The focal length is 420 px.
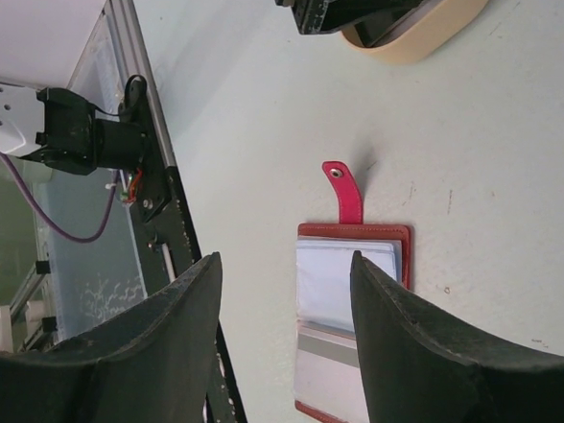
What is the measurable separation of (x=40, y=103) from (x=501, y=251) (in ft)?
1.520

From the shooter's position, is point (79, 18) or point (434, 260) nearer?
point (434, 260)

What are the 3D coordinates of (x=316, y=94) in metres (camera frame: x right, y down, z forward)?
(0.029, -0.100, 0.356)

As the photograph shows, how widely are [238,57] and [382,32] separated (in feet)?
0.629

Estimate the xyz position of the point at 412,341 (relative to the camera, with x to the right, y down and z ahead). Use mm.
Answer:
(24, 24, 76)

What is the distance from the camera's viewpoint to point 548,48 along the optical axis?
0.755 ft

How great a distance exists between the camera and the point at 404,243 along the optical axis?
286mm

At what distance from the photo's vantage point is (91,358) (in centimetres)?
6.1

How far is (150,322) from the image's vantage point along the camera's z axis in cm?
8.5

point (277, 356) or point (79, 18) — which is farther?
point (79, 18)

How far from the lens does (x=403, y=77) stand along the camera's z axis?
29.5cm

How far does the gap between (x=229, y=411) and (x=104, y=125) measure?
36.6 centimetres

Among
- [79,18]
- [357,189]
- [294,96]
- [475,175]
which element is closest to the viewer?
[475,175]

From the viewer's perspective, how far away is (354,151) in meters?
0.324

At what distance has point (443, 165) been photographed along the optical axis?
272 millimetres

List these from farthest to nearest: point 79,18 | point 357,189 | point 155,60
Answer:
point 79,18, point 155,60, point 357,189

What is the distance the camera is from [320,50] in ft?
1.159

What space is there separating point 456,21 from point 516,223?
0.127 meters

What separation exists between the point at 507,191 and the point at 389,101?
0.352 feet

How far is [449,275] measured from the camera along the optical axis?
0.872ft

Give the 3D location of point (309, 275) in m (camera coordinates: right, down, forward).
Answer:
(0.023, 0.053, 0.338)

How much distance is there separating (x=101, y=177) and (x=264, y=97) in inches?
15.64

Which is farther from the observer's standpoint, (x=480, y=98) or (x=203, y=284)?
(x=480, y=98)
